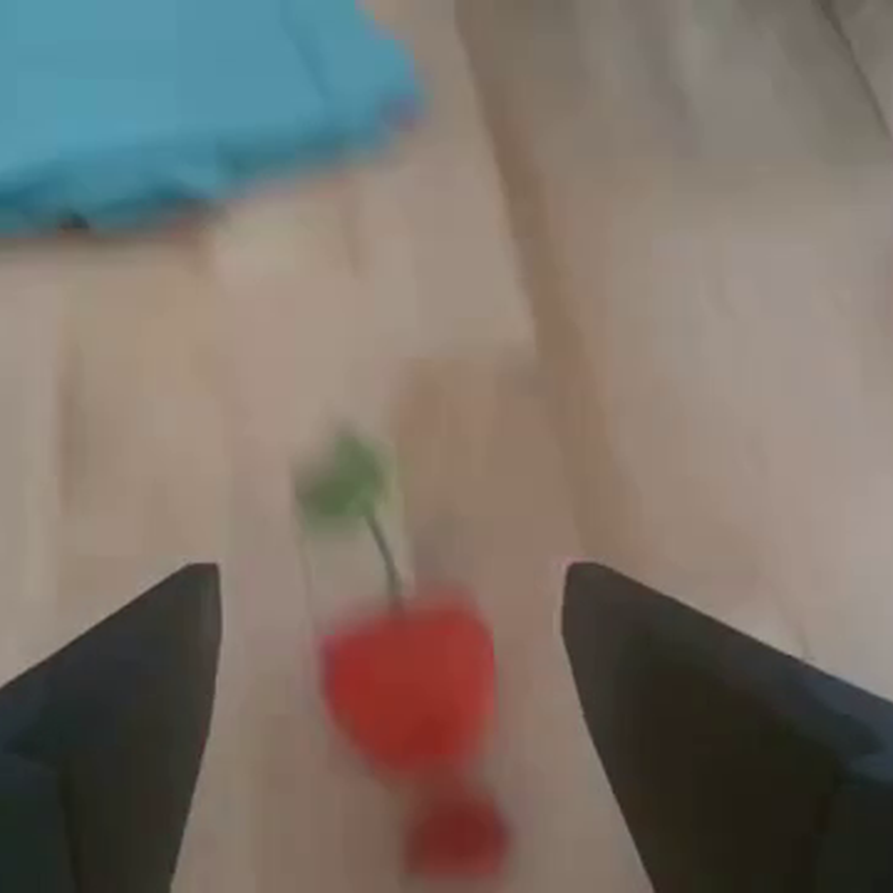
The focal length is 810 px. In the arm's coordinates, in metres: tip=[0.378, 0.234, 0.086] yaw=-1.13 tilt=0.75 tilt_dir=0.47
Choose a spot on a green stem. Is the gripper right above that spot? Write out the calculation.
Green stem: at (375, 532)
Where the gripper would land: (390, 661)
Gap right in the image ≈ -0.002 m
Gap up in the image ≈ 0.038 m
Image right, in the arm's axes = (cos(yaw), sin(yaw)) = (cos(-1.13), sin(-1.13)) = (0.427, -0.904)
Image up, in the arm's axes = (-sin(yaw), cos(yaw)) = (0.904, 0.427)
Move = gap right · image right + gap up · image up = -0.002 · (0.427, -0.904) + 0.038 · (0.904, 0.427) = (0.033, 0.018) m
New position = tip + move = (0.378, 0.234) + (0.033, 0.018) = (0.411, 0.252) m
Length of the move = √(0.033² + 0.018²) = 0.038 m
Lined up (within 0.02 m)? 0.038 ≥ 0.02, so no
